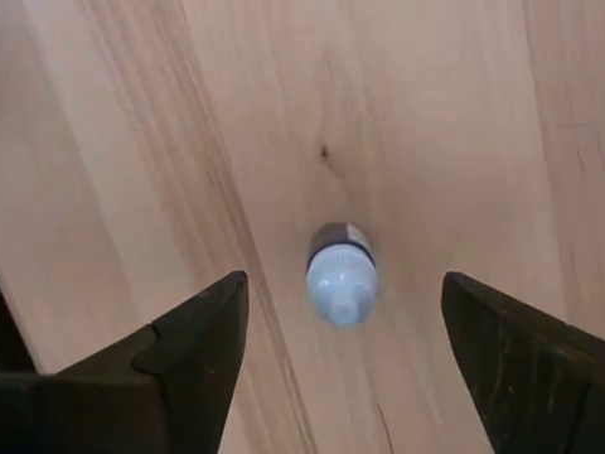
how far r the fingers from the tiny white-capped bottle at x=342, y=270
Around 1.3 cm.
